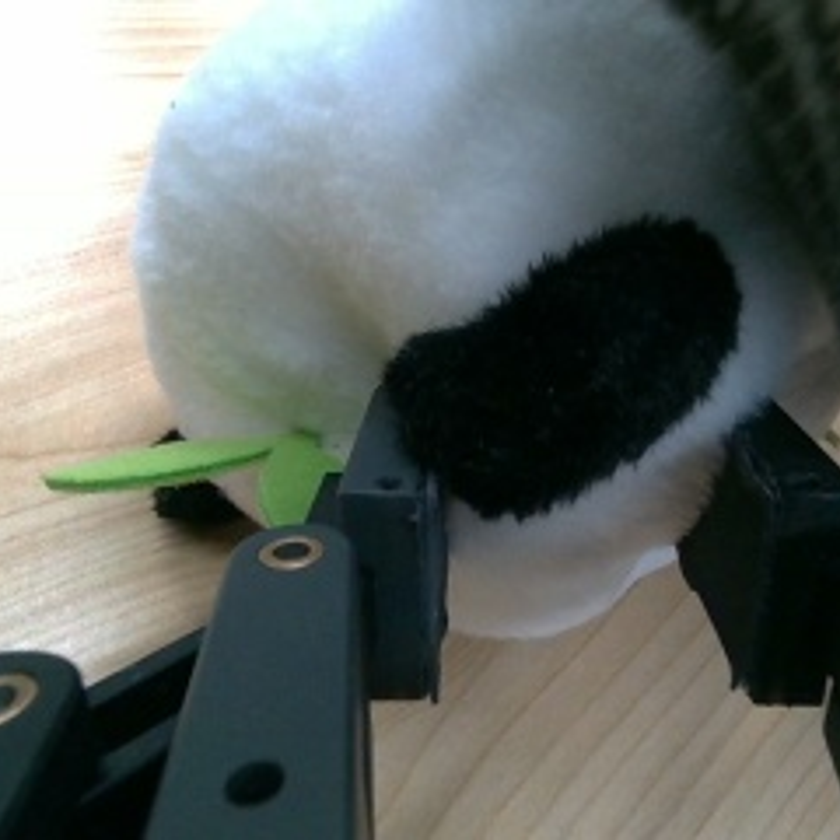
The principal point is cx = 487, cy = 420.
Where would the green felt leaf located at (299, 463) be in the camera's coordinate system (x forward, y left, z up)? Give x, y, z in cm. 11.5, 2.8, -0.7
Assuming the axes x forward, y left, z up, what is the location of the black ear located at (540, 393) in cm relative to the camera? 9.8, -0.7, 0.3
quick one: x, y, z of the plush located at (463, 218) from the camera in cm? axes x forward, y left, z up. 9.7, 0.3, 2.6
